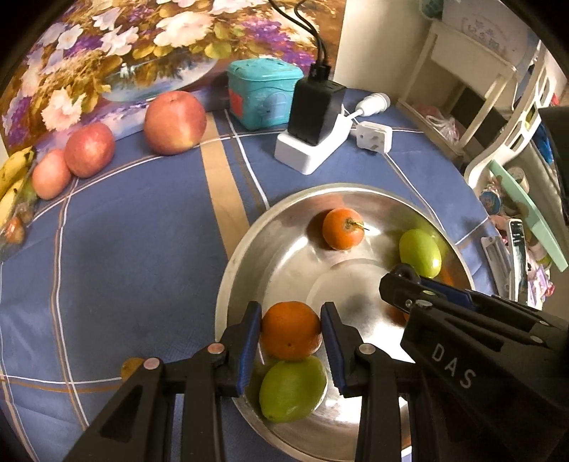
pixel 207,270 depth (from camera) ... 0.162 m
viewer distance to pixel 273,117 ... 0.243 m
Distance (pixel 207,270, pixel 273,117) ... 0.208 m
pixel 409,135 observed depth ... 0.326 m
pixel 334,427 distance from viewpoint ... 0.121 m
